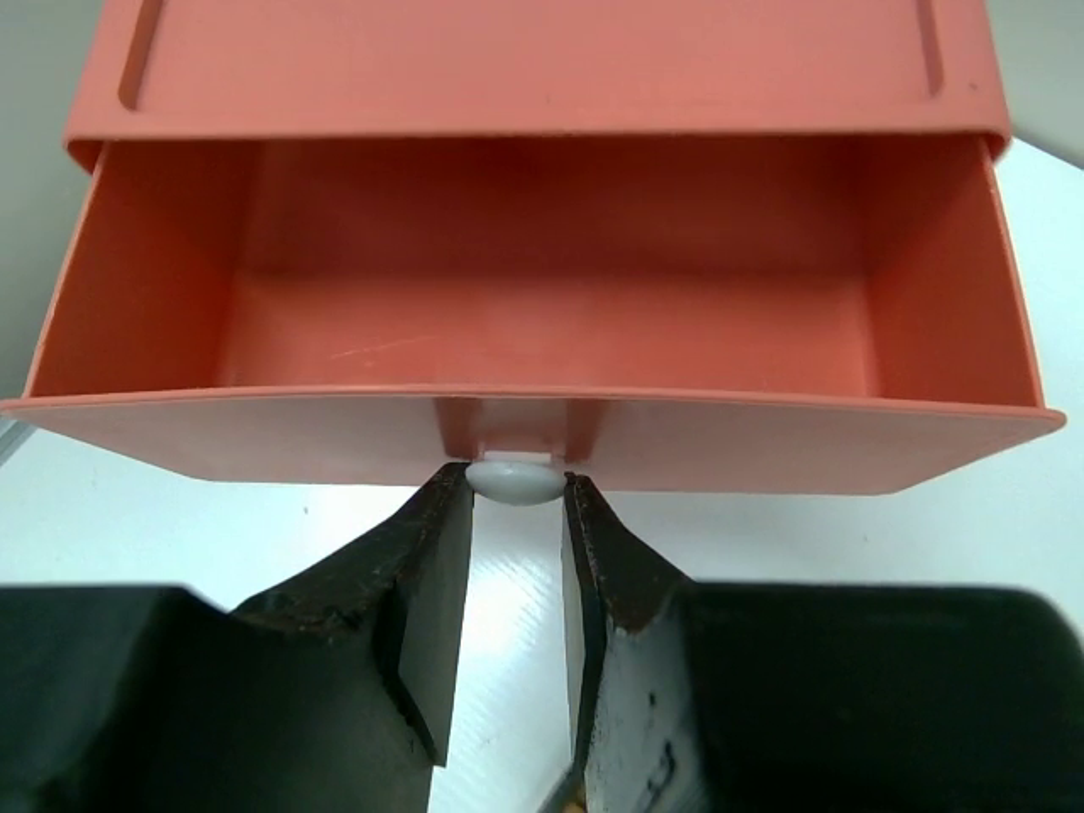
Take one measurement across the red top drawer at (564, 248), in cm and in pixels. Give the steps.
True span ~ 18.3 cm
Endpoints: (71, 248), (1010, 248)
Span in pixels = 1010 - 71 = 939 px
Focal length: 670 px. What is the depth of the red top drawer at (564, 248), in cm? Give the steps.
Distance = focal length * true span / span in pixels = 670 * 18.3 / 939 = 13.1 cm
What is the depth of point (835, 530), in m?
0.31
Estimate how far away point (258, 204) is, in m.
0.20
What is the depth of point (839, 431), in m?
0.11
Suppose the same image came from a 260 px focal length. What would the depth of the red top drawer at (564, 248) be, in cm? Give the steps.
Distance = focal length * true span / span in pixels = 260 * 18.3 / 939 = 5.1 cm
